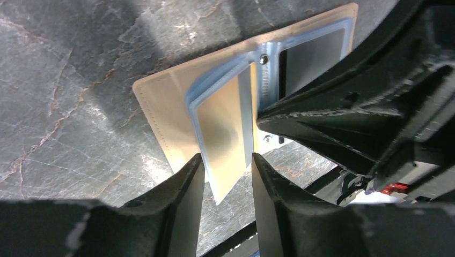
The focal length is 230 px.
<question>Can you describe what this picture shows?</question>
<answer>Black gripper fingers reach toward a tan, flat item with pale bluish-grey edging, like an open wallet or card holder, on a dark marbled surface.</answer>
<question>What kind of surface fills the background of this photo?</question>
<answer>It is a dark grey, stone-like surface with lighter veins and speckles.</answer>
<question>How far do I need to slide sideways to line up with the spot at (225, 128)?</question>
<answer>Left 0.2 cm</answer>
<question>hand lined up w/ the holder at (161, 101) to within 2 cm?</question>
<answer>No</answer>
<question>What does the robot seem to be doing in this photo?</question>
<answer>It seems to be handling or opening a thin, flat item with its gripper.</answer>
